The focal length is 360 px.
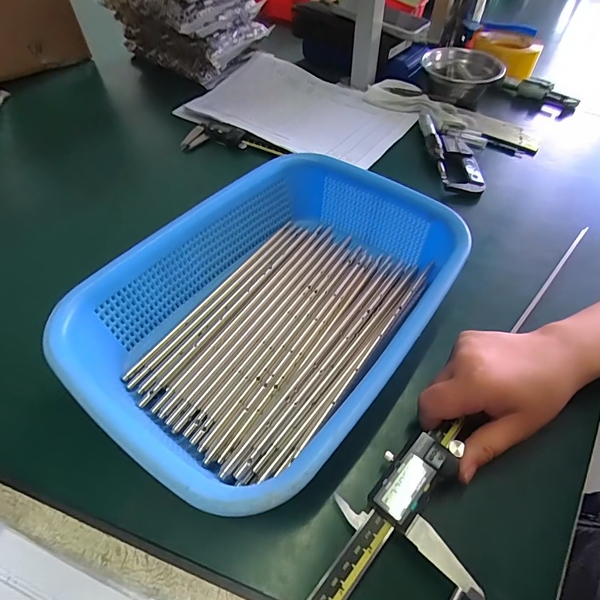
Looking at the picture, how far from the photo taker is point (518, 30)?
60.4cm

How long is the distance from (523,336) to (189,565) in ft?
0.901

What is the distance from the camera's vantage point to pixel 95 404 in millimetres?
215

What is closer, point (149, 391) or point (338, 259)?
point (149, 391)

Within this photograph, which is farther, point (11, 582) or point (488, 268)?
point (488, 268)

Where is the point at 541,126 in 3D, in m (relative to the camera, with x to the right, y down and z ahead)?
(0.371, -0.265, 0.536)

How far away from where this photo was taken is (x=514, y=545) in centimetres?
22.2

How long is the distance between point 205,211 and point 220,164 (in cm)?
25.2

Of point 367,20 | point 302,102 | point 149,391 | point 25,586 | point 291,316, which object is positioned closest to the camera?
point 25,586

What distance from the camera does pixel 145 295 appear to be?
0.307 m

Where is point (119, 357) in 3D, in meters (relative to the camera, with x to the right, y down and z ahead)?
(-0.141, 0.046, 0.299)

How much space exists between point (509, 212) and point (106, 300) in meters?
0.425

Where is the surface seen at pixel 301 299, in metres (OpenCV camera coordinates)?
(0.003, 0.000, 0.328)

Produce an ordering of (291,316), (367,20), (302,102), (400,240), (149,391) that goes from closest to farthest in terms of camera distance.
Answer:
(149,391) → (291,316) → (400,240) → (367,20) → (302,102)

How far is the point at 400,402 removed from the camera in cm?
28.3

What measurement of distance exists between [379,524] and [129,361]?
225 mm

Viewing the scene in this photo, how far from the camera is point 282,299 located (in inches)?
12.98

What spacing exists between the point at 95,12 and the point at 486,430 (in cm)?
79.0

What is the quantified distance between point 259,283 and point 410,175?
28.3 centimetres

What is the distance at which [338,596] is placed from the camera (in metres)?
0.196

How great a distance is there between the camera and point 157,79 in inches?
26.78

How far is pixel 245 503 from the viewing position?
17.8 cm
